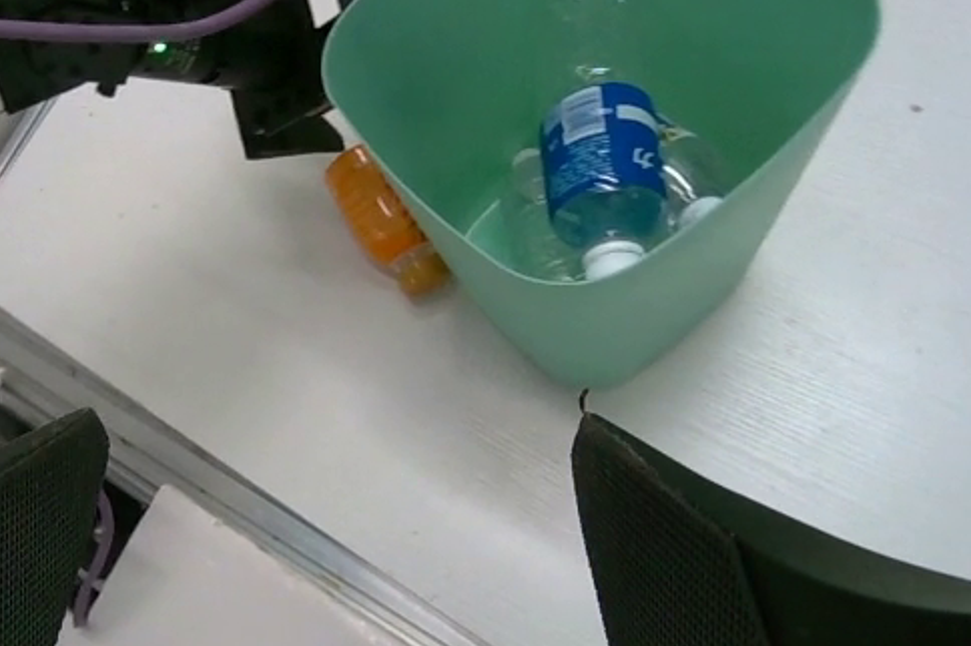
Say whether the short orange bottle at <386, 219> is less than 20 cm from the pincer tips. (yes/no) No
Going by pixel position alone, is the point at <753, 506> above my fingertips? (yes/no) No
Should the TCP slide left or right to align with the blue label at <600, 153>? right
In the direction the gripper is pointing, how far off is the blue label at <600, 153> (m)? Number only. 0.245
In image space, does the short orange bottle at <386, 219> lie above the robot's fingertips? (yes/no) Yes
